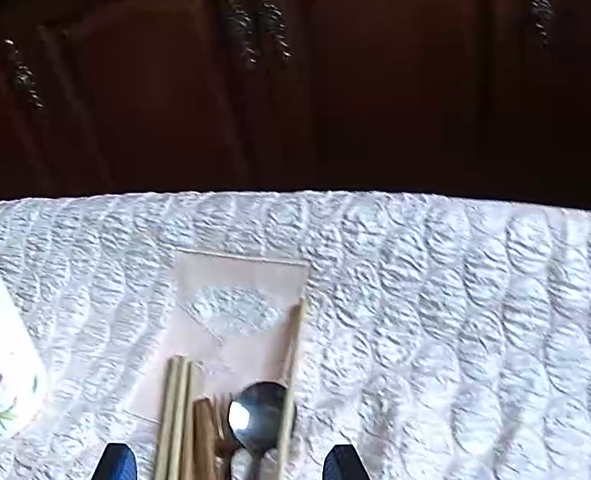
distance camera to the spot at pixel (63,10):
71 centimetres
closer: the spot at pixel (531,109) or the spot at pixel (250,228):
the spot at pixel (250,228)
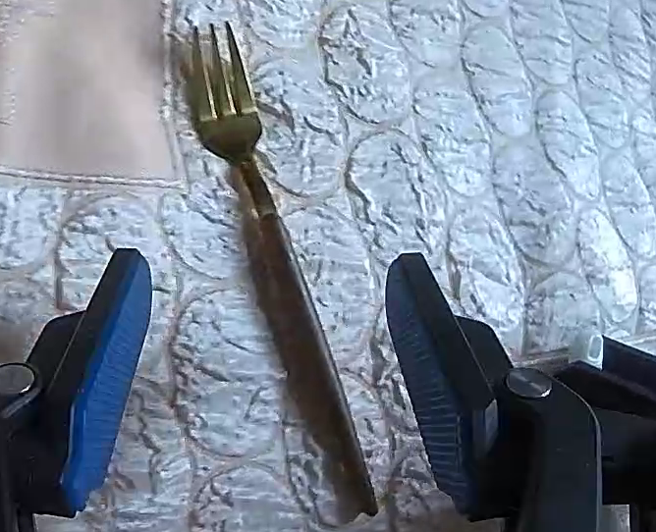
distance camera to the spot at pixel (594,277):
21 centimetres
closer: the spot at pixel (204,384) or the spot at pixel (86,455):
the spot at pixel (86,455)
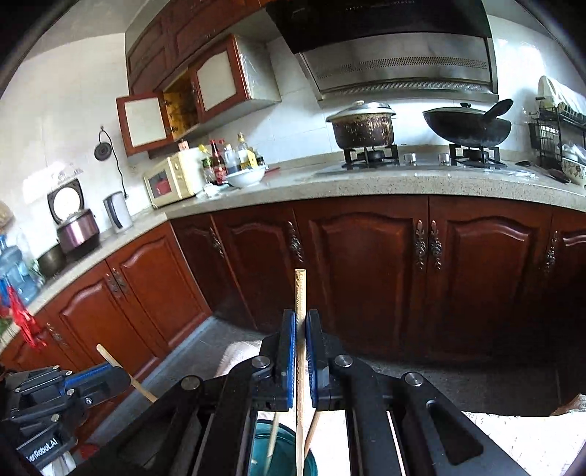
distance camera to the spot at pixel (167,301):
111 centimetres
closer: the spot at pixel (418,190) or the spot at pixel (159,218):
the spot at pixel (418,190)
